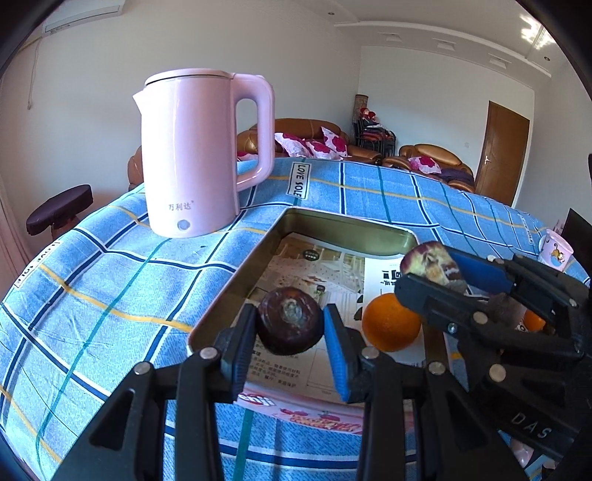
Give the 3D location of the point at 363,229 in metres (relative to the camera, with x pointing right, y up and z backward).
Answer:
(0.083, 0.026, -0.244)

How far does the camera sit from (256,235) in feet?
0.905

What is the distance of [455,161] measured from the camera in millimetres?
2732

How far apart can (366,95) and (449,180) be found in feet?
7.807

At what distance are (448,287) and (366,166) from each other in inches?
15.41

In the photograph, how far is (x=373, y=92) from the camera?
132.96 inches

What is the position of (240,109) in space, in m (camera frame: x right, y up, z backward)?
(-0.550, 1.618, -2.144)

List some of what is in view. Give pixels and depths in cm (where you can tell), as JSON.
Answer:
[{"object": "blue checked cloth", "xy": [111, 289], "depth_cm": 18.1}, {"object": "pink tin tray", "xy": [237, 274], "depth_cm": 15.1}, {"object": "dark purple round fruit", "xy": [289, 321], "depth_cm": 10.9}, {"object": "orange", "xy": [390, 322], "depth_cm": 13.8}, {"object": "pink mug", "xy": [555, 251]}, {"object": "pink kettle", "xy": [200, 151], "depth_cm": 23.5}]

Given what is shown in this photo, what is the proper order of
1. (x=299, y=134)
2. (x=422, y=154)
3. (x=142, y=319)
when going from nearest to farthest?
1. (x=142, y=319)
2. (x=299, y=134)
3. (x=422, y=154)

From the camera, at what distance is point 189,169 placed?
238mm

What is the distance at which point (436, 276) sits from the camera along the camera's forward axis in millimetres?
94

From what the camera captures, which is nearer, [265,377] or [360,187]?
[265,377]

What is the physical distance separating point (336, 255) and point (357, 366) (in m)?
0.188

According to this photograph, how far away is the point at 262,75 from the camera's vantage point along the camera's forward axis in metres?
2.095

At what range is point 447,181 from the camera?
2.604 meters

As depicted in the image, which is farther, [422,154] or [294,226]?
[422,154]

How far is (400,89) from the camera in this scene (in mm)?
3019

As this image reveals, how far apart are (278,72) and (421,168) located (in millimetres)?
2396
